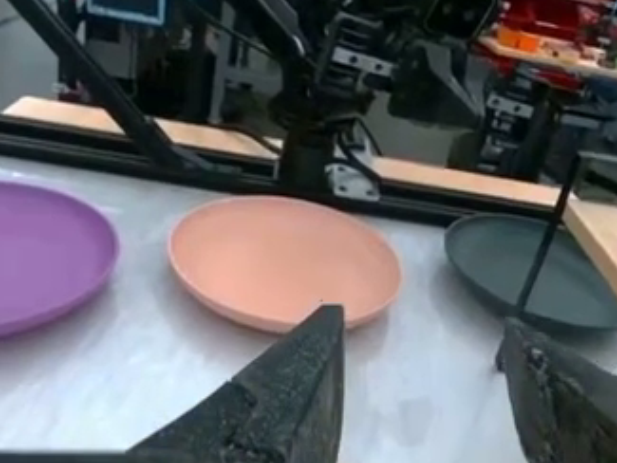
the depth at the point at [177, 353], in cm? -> ~42.1 cm
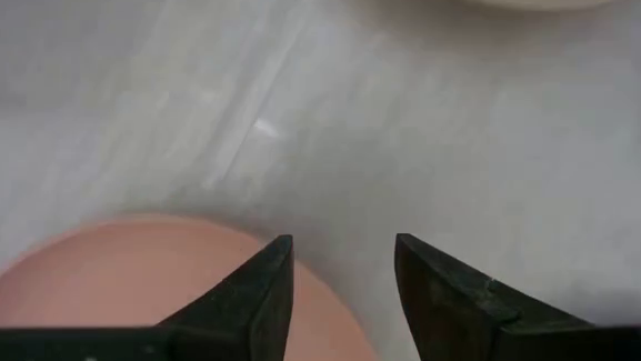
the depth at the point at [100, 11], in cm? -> ~17.7 cm
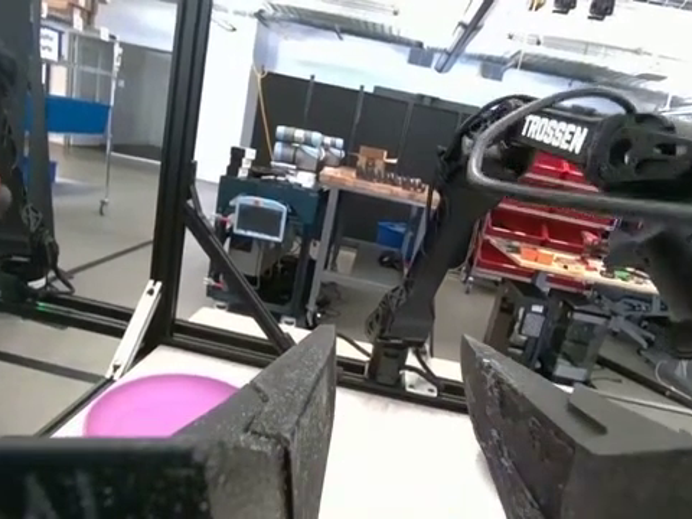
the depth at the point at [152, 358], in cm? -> ~67.6 cm
